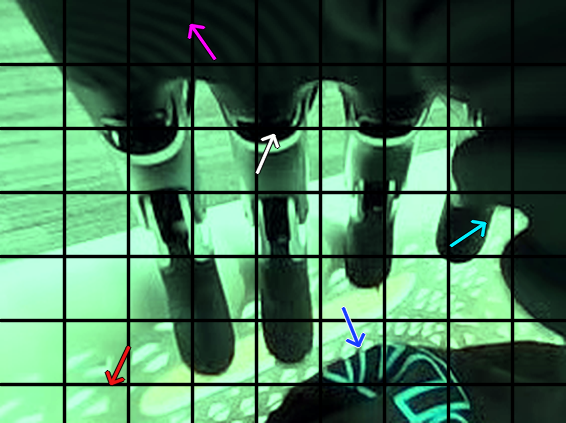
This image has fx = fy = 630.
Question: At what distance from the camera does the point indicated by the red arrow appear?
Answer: about 18.9 cm

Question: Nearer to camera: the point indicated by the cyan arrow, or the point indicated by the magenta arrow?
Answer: the point indicated by the magenta arrow

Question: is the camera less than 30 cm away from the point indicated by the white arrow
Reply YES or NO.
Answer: YES

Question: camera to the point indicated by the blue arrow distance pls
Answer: about 25.4 cm

